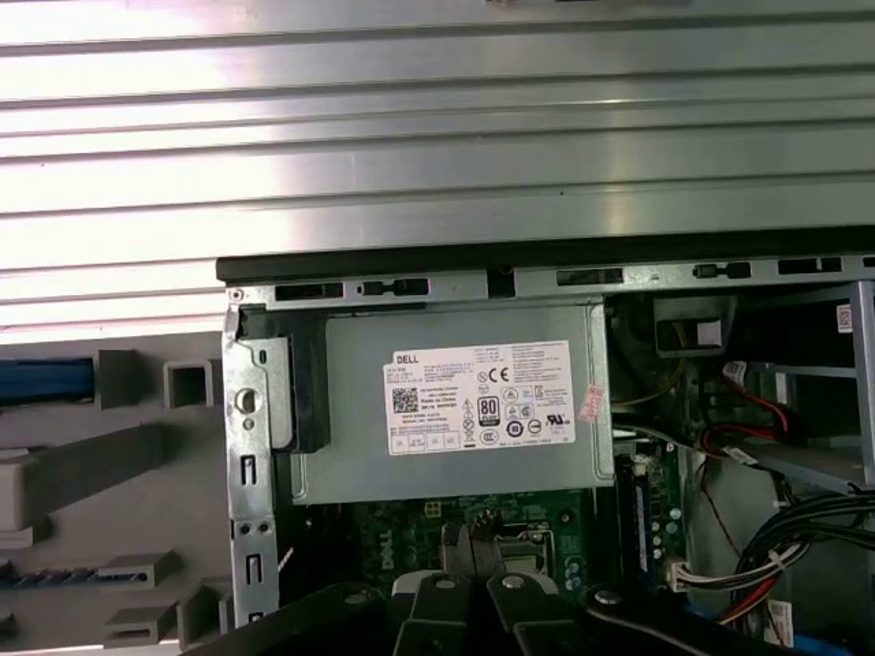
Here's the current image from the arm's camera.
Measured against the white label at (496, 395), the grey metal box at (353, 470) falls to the left in the image.
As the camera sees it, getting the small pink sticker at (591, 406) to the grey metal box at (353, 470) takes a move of 9.8 cm left, 2.6 cm down and 0.3 cm back.
